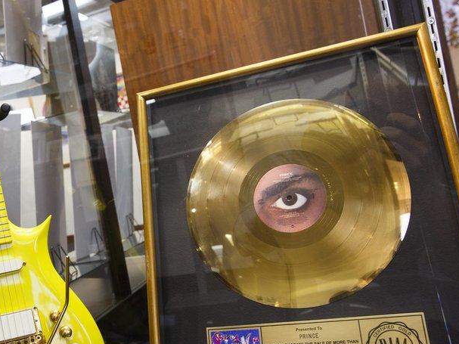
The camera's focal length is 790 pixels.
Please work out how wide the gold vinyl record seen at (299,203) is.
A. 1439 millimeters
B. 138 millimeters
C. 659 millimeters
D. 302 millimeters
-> D
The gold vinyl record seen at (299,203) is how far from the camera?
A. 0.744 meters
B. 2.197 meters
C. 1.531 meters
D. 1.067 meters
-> D
